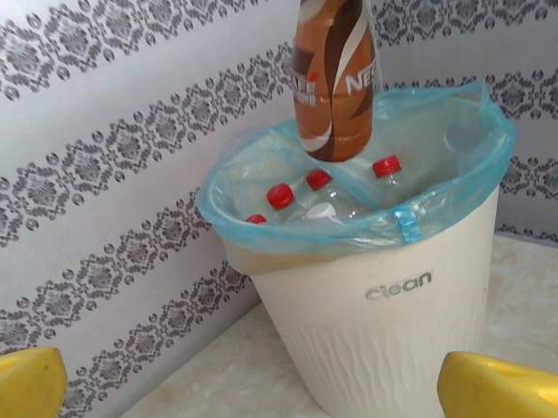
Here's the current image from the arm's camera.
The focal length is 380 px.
Which sideways direction, as seen in the image, moves the gripper toward the brown bottle seen at column 333, row 81?
right
Looking at this image, if the gripper moves 6.9 cm forward, will the fingertips stop short of the bin seen at column 379, row 324?
yes
camera fixed. does the bin seen at column 379, row 324 move left or right to get centred horizontally?
left
In the frame, which way do you look from the bin seen at column 379, row 324 to find the brown bottle seen at column 333, row 81: down or up?
up
Does the gripper overshoot the brown bottle seen at column 333, row 81 with its fingertips when it advances 50 cm in its pointing direction?
yes
